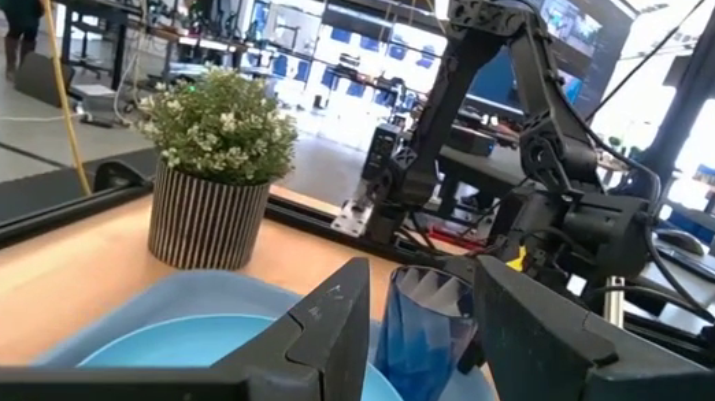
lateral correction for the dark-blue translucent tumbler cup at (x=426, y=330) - Right.
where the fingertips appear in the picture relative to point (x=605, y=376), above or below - Above.
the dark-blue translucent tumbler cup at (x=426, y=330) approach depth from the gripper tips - 227 millimeters.
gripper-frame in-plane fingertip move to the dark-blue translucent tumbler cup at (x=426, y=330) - Right 31 millimeters / down 177 millimeters.
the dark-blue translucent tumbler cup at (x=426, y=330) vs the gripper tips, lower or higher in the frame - Lower.
